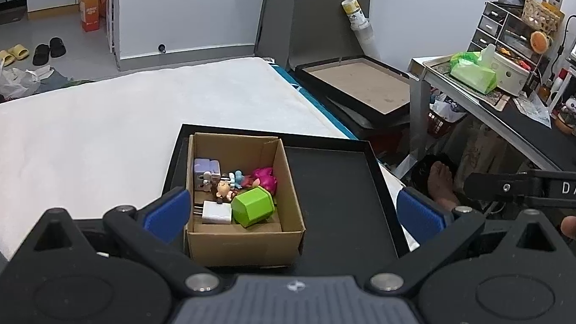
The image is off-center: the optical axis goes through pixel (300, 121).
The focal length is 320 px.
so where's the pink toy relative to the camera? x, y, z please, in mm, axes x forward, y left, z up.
(513, 48, -103)
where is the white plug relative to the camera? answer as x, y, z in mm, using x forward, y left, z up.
(457, 119, -148)
